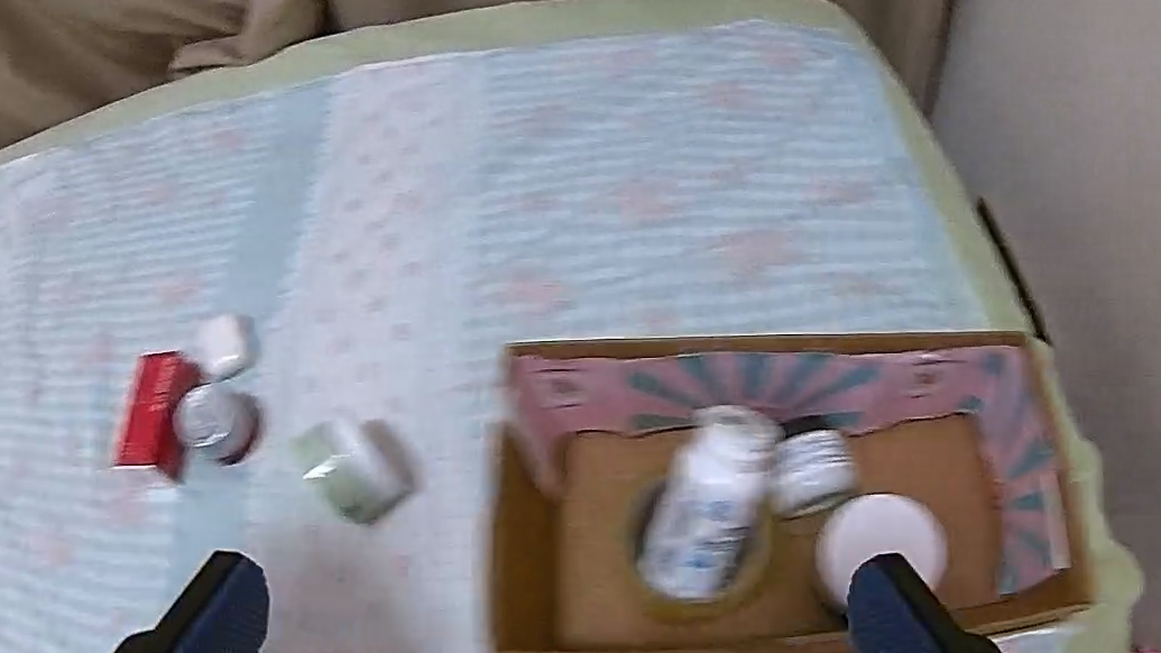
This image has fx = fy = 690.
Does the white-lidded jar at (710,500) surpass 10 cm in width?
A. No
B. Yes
A.
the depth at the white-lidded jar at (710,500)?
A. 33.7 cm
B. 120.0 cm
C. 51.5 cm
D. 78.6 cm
A.
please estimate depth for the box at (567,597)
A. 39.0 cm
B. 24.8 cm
A.
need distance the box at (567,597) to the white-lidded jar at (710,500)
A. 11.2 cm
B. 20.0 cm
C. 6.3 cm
A.
